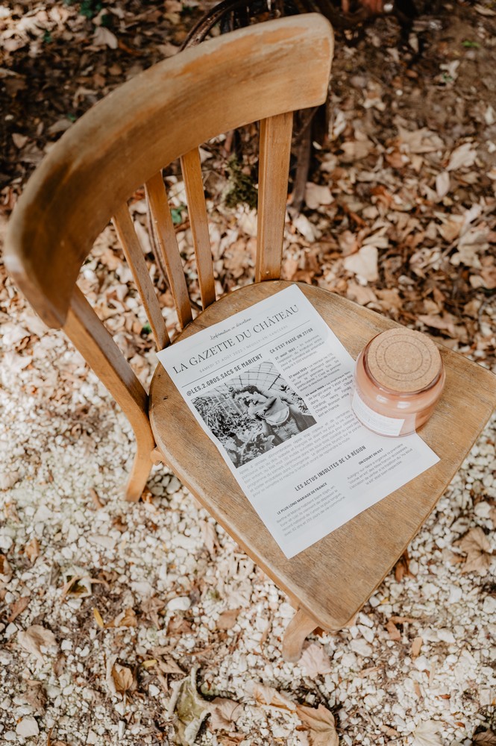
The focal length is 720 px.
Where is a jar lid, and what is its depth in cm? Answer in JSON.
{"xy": [403, 360], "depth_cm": 75.5}
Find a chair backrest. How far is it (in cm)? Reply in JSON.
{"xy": [139, 160], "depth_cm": 72.4}
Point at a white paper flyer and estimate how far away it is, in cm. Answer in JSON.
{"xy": [290, 419], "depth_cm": 86.0}
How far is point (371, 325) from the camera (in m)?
0.916
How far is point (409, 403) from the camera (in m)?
0.759
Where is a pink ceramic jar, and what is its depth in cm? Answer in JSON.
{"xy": [397, 382], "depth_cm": 74.6}
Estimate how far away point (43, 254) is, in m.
0.637
